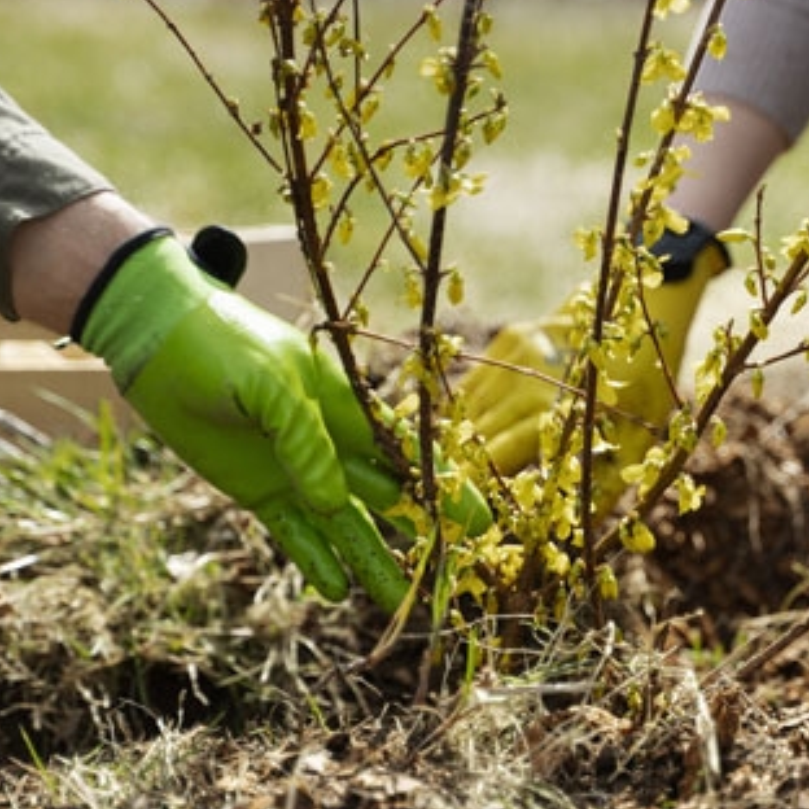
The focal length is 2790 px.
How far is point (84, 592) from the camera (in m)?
1.45
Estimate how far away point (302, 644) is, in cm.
142.2
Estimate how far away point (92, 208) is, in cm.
136.5
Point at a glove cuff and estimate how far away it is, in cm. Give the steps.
Pixel: (141, 302)
Edge pixels: (102, 359), (180, 245)
Size in pixels = √((180 - 102)² + (359 - 245)²) = 138 px
True size ≈ 6.6 cm
Depth = focal length × true size / size in pixels = 2790 × 6.6 / 138 = 133.4 cm
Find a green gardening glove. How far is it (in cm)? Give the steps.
Pixel: (250, 410)
Edge pixels: (110, 265), (405, 597)
Size in pixels = √((405 - 110)² + (597 - 265)²) = 444 px
True size ≈ 21.3 cm
Depth = focal length × true size / size in pixels = 2790 × 21.3 / 444 = 133.8 cm
